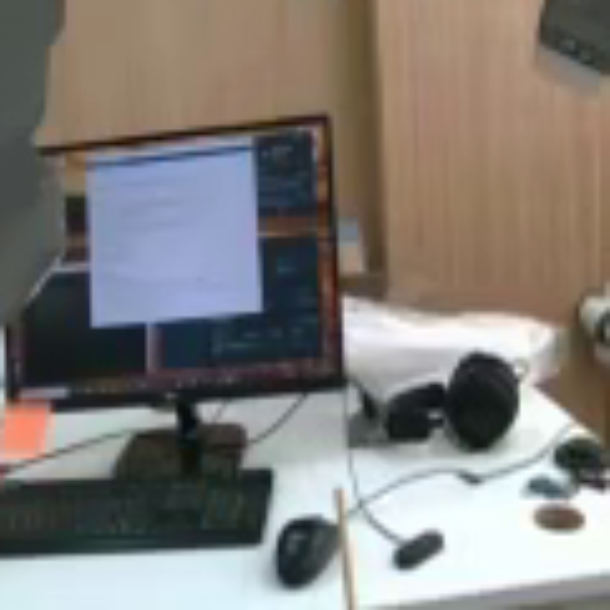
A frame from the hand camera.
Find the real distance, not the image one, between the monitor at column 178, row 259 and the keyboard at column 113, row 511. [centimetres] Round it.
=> The distance is about 30 cm.
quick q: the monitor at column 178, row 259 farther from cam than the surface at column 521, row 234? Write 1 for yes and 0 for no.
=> 0
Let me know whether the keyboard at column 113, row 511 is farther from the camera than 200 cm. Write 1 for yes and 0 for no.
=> 0
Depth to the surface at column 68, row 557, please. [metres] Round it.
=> Estimated at 0.88 m.
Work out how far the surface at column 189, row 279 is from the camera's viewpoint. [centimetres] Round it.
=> Close to 107 cm.
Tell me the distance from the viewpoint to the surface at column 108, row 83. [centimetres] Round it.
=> About 262 cm from the camera.
